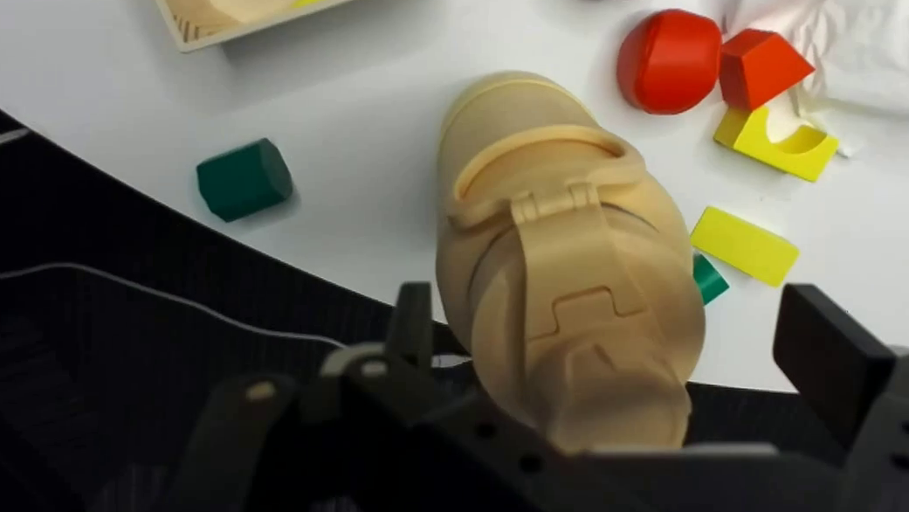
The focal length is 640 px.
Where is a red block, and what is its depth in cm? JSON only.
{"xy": [765, 66], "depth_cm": 35.6}
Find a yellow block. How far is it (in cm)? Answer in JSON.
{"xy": [730, 238], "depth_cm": 42.7}
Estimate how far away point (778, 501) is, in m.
0.087
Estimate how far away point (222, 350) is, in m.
1.376
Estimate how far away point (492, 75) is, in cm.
38.4
